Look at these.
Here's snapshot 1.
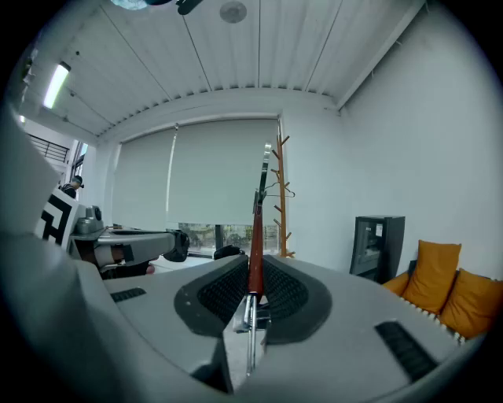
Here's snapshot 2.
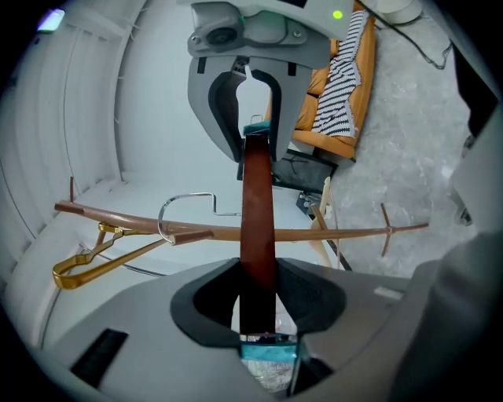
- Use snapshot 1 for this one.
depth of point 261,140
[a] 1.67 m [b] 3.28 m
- [a] 1.67 m
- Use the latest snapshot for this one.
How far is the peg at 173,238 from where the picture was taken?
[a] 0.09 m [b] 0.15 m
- [b] 0.15 m
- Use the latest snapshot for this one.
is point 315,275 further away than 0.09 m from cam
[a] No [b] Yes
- [a] No
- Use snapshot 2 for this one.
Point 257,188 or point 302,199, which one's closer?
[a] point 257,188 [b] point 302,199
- [a] point 257,188
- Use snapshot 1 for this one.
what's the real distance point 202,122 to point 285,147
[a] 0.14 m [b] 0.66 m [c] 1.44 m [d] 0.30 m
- [c] 1.44 m
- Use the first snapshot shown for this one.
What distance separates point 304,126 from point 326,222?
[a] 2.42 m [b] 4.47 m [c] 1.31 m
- [c] 1.31 m
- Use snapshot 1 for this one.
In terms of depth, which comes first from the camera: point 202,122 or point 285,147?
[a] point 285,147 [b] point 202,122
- [a] point 285,147
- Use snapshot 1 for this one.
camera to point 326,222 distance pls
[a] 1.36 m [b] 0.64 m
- [a] 1.36 m
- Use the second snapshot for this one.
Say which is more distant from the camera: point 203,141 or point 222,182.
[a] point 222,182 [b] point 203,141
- [a] point 222,182
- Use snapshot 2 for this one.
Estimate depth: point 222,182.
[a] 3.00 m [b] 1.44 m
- [b] 1.44 m
